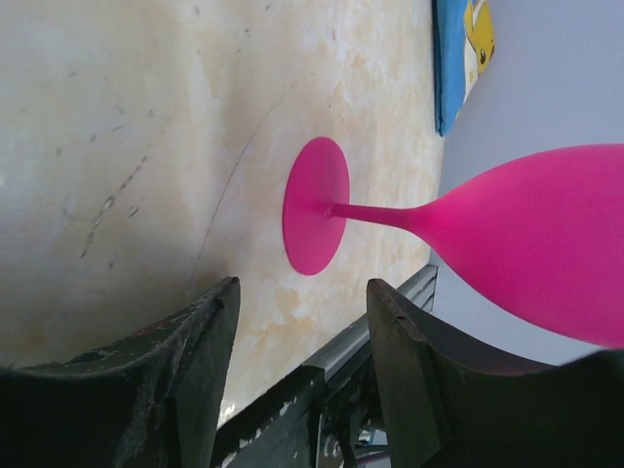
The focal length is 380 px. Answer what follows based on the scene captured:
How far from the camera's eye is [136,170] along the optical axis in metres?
0.106

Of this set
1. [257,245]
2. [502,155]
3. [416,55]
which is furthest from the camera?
[502,155]

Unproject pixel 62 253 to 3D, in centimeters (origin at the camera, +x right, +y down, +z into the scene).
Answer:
(-6.0, 0.4, 9.1)

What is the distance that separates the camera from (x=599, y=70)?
0.472 m

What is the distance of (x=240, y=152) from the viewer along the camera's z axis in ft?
0.472

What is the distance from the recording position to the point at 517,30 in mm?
507

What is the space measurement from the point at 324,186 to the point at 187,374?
13.7cm

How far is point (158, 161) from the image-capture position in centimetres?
11.2

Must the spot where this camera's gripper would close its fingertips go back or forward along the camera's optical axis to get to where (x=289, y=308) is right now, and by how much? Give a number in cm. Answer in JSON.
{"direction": "forward", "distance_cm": 4.7}

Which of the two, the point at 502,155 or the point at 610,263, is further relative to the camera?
the point at 502,155

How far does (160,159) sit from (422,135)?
0.331 m

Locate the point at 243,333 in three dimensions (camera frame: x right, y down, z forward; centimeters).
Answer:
(-2.9, 4.1, 16.3)

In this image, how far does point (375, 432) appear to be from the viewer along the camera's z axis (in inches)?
11.79

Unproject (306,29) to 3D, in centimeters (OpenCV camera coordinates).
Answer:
(-0.2, -9.4, 17.1)

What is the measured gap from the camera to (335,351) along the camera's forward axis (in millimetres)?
265

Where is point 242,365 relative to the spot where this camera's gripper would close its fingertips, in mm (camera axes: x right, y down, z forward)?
(-27, 36, 17)

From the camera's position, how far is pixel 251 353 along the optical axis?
6.73 inches

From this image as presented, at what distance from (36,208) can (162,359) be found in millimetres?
45

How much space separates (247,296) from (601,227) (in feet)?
0.430

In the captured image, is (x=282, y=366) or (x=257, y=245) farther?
(x=282, y=366)

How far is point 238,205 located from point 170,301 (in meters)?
0.044

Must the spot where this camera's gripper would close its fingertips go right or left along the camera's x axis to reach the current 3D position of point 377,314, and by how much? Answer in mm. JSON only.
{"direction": "right", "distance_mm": 26}

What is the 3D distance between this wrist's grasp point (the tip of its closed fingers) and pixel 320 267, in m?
0.071

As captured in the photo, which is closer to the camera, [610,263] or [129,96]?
[129,96]

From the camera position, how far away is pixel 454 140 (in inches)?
21.91

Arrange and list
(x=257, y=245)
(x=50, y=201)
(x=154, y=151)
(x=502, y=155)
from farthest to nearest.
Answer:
(x=502, y=155) > (x=257, y=245) > (x=154, y=151) > (x=50, y=201)

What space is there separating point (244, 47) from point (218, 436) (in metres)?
0.156
